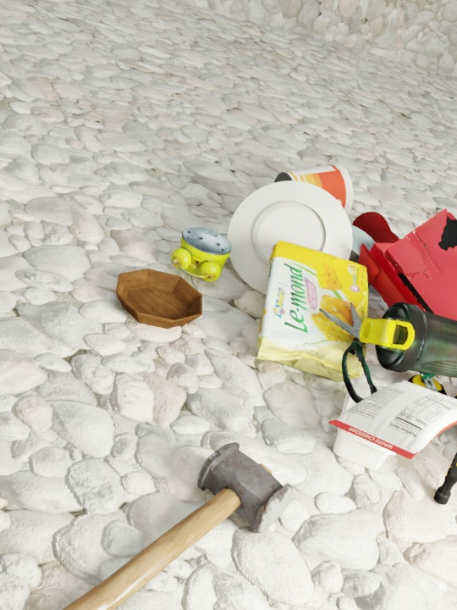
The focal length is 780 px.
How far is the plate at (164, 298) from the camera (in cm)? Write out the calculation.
Edges: (116, 290), (202, 307)
Real size parallel to the image plane ≈ 12.7 cm
Apparent size = √((202 − 116)² + (307 − 290)²) = 88 px
Depth = focal length × real size / apparent size = 780 × 12.7 / 88 = 112.6 cm
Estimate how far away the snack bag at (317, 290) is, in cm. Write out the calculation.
Edges: (327, 253), (295, 368)
Real size parallel to the image plane ≈ 18.0 cm
Apparent size = √((327 − 295)² + (368 − 253)²) = 119 px
Depth = focal length × real size / apparent size = 780 × 18.0 / 119 = 118.0 cm
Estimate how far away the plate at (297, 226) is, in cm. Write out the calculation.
Edges: (230, 261), (347, 213)
Real size parallel to the image plane ≈ 20.9 cm
Apparent size = √((347 − 230)² + (261 − 213)²) = 126 px
Depth = focal length × real size / apparent size = 780 × 20.9 / 126 = 129.4 cm
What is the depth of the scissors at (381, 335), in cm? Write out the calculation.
Edges: (319, 310), (442, 391)
Real size parallel to the image plane ≈ 20.5 cm
Apparent size = √((442 − 319)² + (391 − 310)²) = 147 px
Depth = focal length × real size / apparent size = 780 × 20.5 / 147 = 108.8 cm
